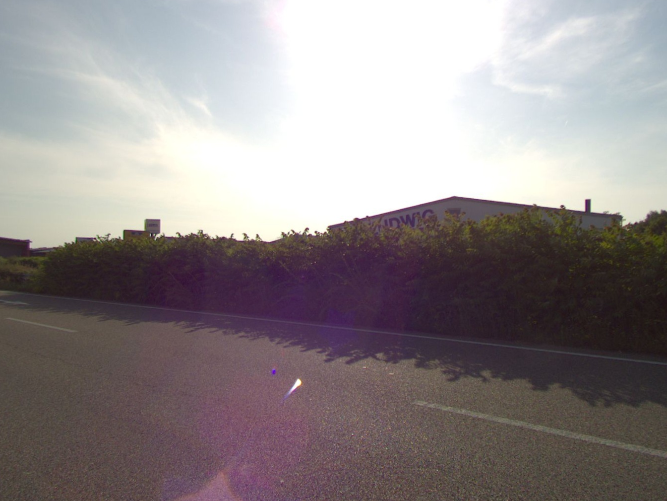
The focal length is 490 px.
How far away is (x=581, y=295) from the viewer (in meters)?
8.68

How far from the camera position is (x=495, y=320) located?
933 centimetres

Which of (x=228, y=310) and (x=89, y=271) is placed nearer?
(x=228, y=310)

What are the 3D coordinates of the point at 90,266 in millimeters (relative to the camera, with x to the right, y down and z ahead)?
(-9654, 625, 19022)

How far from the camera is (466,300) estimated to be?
30.2ft

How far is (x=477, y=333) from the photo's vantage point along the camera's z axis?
8.97 metres

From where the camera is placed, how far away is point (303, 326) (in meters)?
10.5

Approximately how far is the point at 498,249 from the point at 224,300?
766cm

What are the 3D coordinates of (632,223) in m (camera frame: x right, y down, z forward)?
(5.04, -0.45, 8.72)

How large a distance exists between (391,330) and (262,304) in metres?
4.90

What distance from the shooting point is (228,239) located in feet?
50.9

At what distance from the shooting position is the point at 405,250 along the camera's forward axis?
416 inches

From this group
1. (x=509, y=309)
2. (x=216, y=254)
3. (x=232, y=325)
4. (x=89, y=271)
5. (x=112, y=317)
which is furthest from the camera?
(x=89, y=271)

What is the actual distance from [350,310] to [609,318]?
184 inches

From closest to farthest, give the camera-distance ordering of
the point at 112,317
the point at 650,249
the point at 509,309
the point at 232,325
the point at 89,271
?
the point at 650,249 → the point at 509,309 → the point at 232,325 → the point at 112,317 → the point at 89,271

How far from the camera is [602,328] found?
8226 millimetres

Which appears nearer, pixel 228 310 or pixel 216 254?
pixel 228 310

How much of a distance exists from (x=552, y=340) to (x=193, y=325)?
7.09 meters

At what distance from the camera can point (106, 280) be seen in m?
17.7

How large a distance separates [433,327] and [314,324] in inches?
102

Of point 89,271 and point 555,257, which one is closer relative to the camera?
point 555,257

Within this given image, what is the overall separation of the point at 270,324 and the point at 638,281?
683 centimetres

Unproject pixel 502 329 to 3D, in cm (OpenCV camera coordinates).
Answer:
(294, 134, 885)
